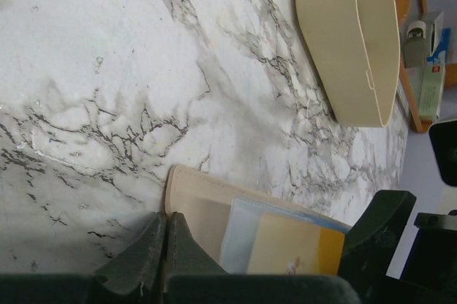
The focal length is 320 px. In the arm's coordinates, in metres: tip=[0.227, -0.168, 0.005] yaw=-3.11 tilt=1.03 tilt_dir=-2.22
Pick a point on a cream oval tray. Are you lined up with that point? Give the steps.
Cream oval tray: pixel (349, 27)
Spot straight below the gripper: (159, 217)
Error right in the image ≈ 0.142 m
Error up in the image ≈ 0.113 m
Image right, in the arm's axes = (cos(yaw), sin(yaw)) = (cos(-3.11), sin(-3.11)) = (-1.000, -0.032)
Image up, in the arm's axes = (-sin(yaw), cos(yaw)) = (0.032, -1.000)
Move = error right · image right + error up · image up = 0.142 · (-1.000, -0.032) + 0.113 · (0.032, -1.000) = (-0.138, -0.118) m
Goal = tip + move = (0.227, -0.168) + (-0.138, -0.118) = (0.089, -0.286) m
Distance to move = √((-0.138)² + (-0.118)²) = 0.182 m
Lined up (within 0.02 m)? 0.182 ≥ 0.02, so no
